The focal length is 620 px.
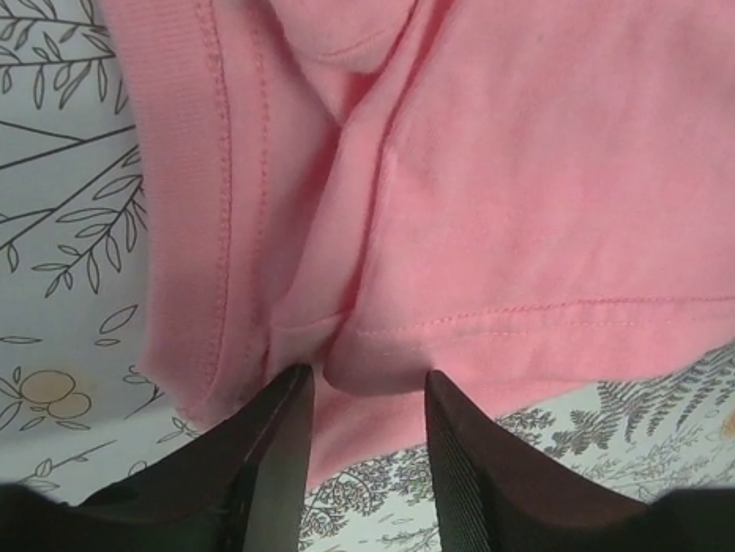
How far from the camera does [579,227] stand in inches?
5.67

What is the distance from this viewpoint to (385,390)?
151 millimetres

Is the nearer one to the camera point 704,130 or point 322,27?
point 322,27

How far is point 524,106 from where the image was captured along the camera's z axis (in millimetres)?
119

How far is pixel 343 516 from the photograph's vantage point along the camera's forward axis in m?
0.206

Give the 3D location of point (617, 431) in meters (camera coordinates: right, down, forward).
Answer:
(0.103, 0.064, 0.249)

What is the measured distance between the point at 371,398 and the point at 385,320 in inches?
1.15

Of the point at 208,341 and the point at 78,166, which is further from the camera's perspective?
the point at 208,341

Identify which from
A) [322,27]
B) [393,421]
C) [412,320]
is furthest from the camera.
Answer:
[393,421]

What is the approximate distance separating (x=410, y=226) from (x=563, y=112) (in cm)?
3.8

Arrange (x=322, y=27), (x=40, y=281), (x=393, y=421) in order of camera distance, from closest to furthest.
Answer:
(x=322, y=27) → (x=40, y=281) → (x=393, y=421)

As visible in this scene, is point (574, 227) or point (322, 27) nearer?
point (322, 27)

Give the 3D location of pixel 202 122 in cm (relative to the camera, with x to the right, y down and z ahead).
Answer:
(-2.7, -2.5, 10.3)

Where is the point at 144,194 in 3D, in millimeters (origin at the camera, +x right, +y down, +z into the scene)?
(-39, -14, 108)

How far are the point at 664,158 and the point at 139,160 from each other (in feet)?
0.375

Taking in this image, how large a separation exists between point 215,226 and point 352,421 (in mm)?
69

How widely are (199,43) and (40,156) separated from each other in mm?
32

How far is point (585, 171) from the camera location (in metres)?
0.137

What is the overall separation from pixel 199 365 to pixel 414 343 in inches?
1.89

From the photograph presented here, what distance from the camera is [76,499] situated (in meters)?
0.151

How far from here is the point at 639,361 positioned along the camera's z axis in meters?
0.170

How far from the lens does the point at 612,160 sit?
0.138m

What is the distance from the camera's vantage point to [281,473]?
0.097 m
